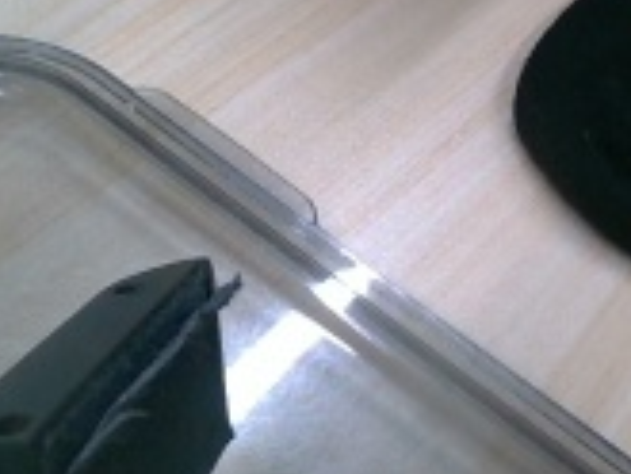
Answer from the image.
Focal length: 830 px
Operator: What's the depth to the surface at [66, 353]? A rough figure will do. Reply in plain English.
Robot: The surface at [66, 353] has a depth from the camera of 8 centimetres.
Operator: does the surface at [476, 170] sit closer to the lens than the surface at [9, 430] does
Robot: no
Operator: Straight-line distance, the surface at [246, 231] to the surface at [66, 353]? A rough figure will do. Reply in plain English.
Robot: The actual distance between the surface at [246, 231] and the surface at [66, 353] is close to 8 centimetres.
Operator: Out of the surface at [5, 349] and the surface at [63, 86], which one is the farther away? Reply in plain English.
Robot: Between the surface at [5, 349] and the surface at [63, 86], the one lying at greater depth is the surface at [63, 86].
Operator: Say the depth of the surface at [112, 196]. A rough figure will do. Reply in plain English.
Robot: The surface at [112, 196] has a depth from the camera of 15 centimetres.
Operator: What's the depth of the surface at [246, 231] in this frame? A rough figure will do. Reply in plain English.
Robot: Along the camera's viewing axis, the surface at [246, 231] is 15 centimetres out.
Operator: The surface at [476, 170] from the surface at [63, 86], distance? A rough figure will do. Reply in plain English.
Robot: Between the surface at [476, 170] and the surface at [63, 86], the distance is 8 centimetres.
